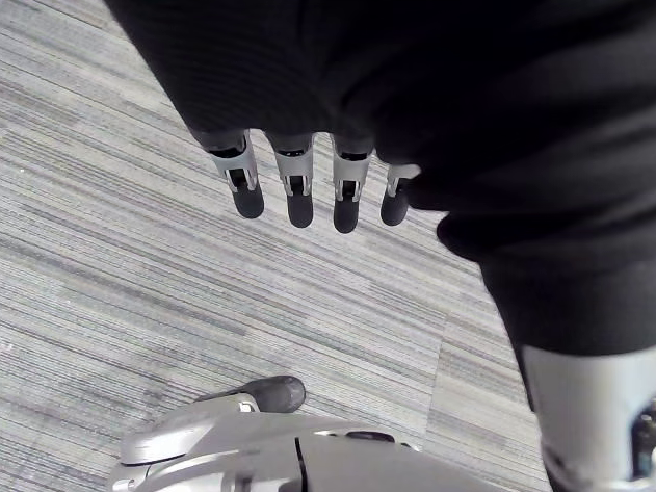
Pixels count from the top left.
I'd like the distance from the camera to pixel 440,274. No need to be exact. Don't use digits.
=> Sixty-two centimetres.
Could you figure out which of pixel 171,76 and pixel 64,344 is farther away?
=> Pixel 64,344.
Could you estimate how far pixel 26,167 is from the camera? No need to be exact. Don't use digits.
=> Fifty-three centimetres.
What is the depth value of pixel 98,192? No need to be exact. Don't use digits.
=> Fifty-four centimetres.
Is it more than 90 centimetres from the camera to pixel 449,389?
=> Nope.
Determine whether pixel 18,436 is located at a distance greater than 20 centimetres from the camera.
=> Yep.
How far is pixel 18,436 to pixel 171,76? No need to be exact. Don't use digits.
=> Sixty centimetres.
